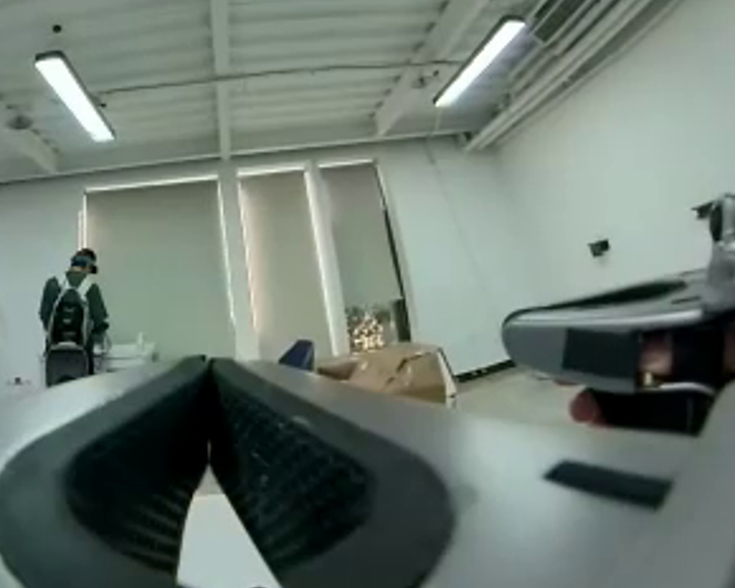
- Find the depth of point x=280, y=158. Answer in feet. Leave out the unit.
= 13.7
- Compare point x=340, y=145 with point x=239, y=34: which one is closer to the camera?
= point x=239, y=34
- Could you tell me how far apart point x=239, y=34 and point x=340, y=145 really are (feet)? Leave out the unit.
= 7.7
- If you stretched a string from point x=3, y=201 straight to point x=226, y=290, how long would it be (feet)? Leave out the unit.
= 9.4
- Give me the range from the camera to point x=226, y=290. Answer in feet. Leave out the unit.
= 13.0
